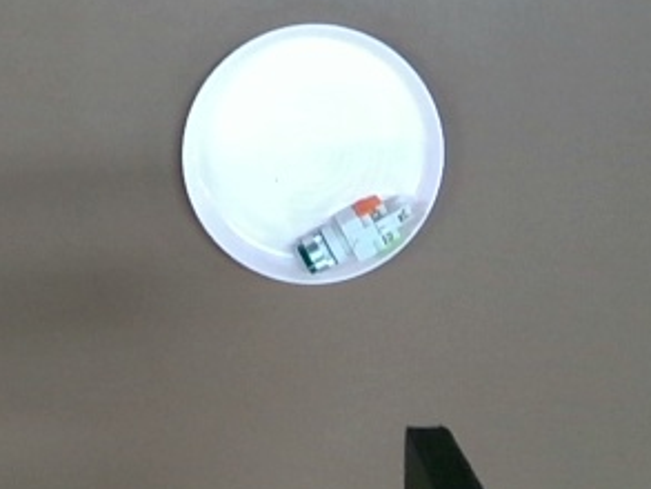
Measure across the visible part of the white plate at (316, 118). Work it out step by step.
Actual size ≈ 18.4 cm
Opposite edges: (183, 154), (443, 154)
Size in the image = 443 - 183 = 260 px
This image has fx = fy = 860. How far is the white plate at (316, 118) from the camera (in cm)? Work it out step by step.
Depth = focal length * actual size / size in the image = 860 * 18.4 / 260 = 60.9 cm
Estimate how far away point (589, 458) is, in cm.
64.7
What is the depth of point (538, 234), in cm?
62.8
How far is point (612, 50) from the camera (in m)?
0.613
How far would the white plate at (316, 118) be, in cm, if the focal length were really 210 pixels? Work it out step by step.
Depth = focal length * actual size / size in the image = 210 * 18.4 / 260 = 14.9 cm
